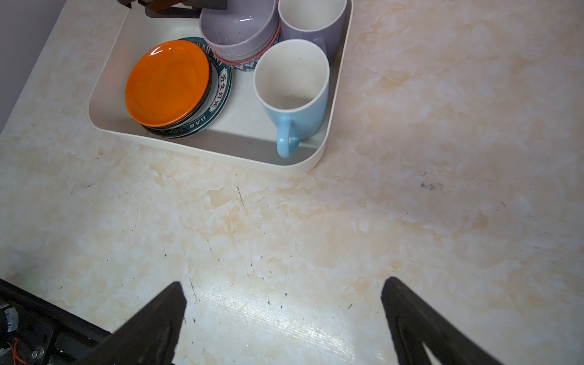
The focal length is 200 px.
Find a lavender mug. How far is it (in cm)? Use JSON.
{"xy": [303, 15], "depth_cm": 26.8}
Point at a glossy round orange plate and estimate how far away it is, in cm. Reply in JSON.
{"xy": [167, 84], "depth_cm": 34.8}
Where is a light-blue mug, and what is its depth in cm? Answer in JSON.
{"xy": [293, 71], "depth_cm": 25.0}
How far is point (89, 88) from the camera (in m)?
0.428
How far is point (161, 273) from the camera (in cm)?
30.8
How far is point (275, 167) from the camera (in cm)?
23.0
